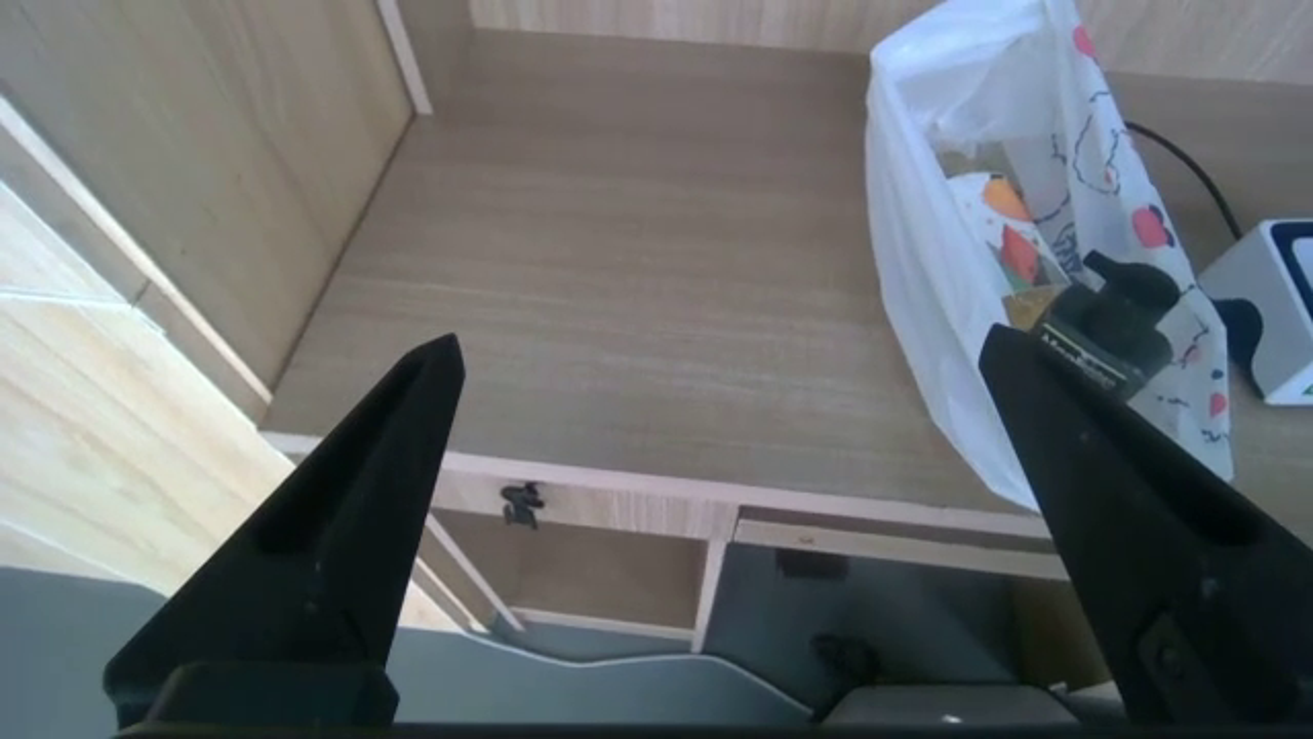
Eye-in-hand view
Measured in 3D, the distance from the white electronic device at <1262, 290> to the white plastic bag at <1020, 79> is 214 mm.
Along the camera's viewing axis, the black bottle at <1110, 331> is 352 mm out.
